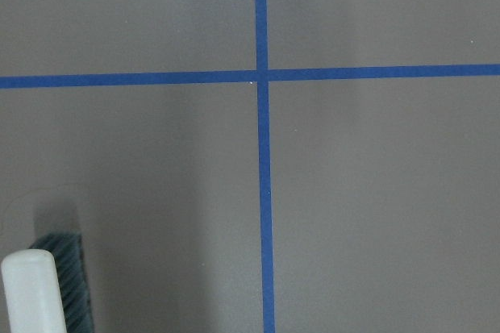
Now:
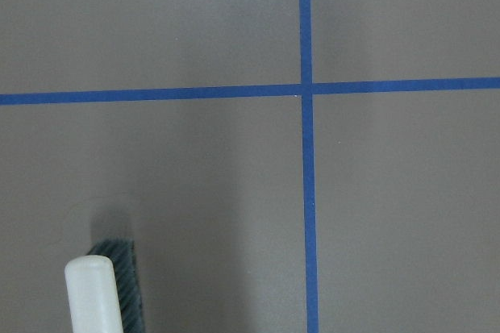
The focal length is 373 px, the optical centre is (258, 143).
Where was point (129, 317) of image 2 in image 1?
[75, 313]
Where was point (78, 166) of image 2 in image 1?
[21, 155]
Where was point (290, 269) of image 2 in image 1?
[246, 260]
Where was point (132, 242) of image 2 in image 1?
[79, 235]
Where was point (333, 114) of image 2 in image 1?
[289, 102]
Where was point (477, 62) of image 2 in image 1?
[431, 50]
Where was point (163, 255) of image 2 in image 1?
[112, 249]
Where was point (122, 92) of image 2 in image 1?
[68, 77]
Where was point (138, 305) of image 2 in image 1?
[86, 301]
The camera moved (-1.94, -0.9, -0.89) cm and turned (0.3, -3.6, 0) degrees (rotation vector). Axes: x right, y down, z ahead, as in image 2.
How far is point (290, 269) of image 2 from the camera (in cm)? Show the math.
Same point in image 1: (246, 260)
Lens distortion: small
Corrected for the turn = (246, 260) rotated by (-0.3, 3.6, 0) degrees = (269, 262)
Shift in x = 269 - 290 = -21 px
Pixels from centre = 269 - 258 = 11 px
Depth = (focal length * move right - pixels from centre * move ahead) / shift = (373 * (-1.94) - 11 * (-0.89)) / (-21) = (-723.62 - (-9.79)) / (-21) = -713.83 / (-21) = 34.0 cm
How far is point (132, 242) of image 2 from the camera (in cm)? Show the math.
Same point in image 1: (79, 235)
Lens distortion: small
Corrected for the turn = (79, 235) rotated by (-0.3, 3.6, 0) degrees = (107, 235)
Shift in x = 107 - 132 = -25 px
Pixels from centre = 107 - 258 = -151 px
Depth = (focal length * move right - pixels from centre * move ahead) / shift = (373 * (-1.94) - (-151) * (-0.89)) / (-25) = (-723.62 - 134.39) / (-25) = -858.01 / (-25) = 34.3 cm
